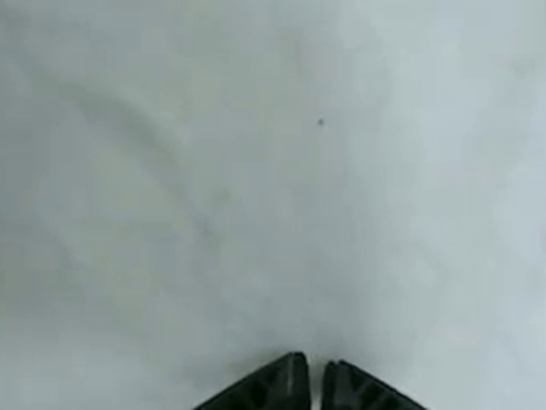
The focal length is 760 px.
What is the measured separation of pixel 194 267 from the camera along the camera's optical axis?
133mm

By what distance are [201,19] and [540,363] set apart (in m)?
0.088

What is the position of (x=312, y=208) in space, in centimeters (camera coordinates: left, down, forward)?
(-0.7, 0.1, 12.8)

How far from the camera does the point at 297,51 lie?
0.118 meters

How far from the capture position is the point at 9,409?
141 millimetres

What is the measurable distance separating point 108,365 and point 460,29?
84 millimetres

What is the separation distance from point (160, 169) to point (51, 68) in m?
0.022

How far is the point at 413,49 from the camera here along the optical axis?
0.388 feet

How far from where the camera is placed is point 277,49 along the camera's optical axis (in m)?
0.118

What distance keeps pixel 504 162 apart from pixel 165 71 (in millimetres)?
57

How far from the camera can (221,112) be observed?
0.400 ft

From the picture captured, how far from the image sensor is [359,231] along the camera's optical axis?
13.0 cm

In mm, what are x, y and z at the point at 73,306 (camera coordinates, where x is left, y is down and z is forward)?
(34, 18, 135)

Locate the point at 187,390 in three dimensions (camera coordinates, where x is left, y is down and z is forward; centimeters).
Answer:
(1.6, 3.5, 14.2)

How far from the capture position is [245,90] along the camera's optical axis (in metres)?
0.121

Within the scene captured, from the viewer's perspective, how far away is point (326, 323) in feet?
0.449

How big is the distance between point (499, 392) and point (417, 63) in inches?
2.63

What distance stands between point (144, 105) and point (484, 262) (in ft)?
0.209
